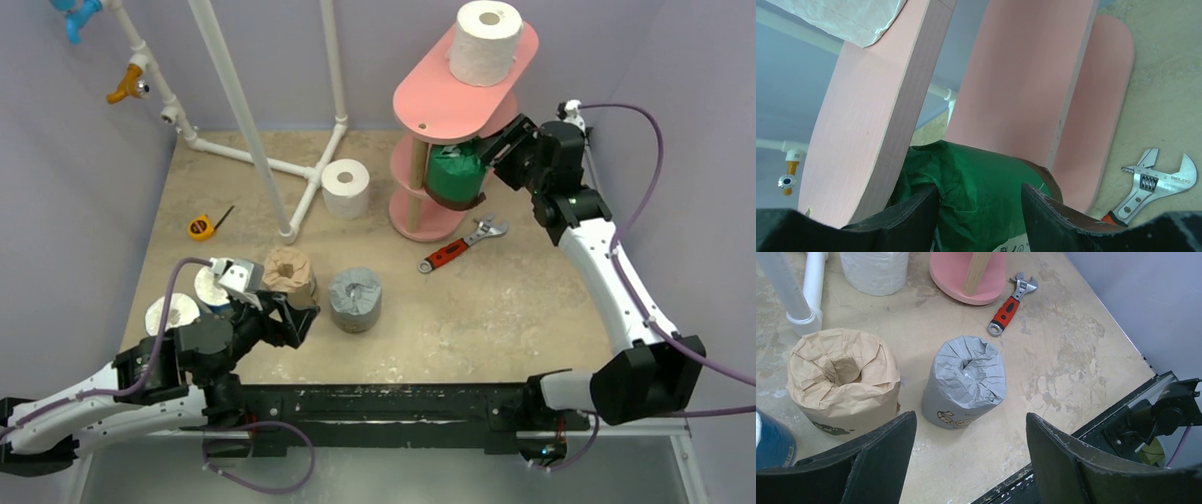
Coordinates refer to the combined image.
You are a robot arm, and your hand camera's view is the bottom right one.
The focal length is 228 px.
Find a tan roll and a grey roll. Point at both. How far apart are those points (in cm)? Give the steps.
Tan roll: at (843, 378), depth: about 27.0 cm
Grey roll: at (966, 380), depth: about 27.5 cm
Gap across the image: about 14.8 cm
Depth gap = 27.5 - 27.0 = 0.5 cm
Distance = sqrt(gap across the image^2 + depth gap^2) = sqrt(14.8^2 + 0.5^2) = 14.8 cm
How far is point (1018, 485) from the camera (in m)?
0.371
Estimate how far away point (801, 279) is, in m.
0.391
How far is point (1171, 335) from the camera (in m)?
0.642
